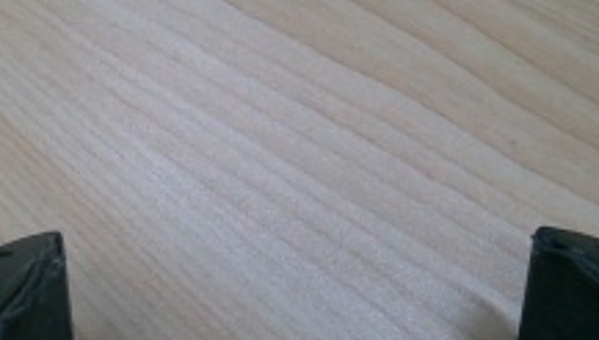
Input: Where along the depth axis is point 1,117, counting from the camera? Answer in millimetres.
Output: It's 123 millimetres away.
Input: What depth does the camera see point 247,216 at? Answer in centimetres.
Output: Maybe 11.5 centimetres.
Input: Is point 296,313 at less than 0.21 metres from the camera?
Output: Yes.
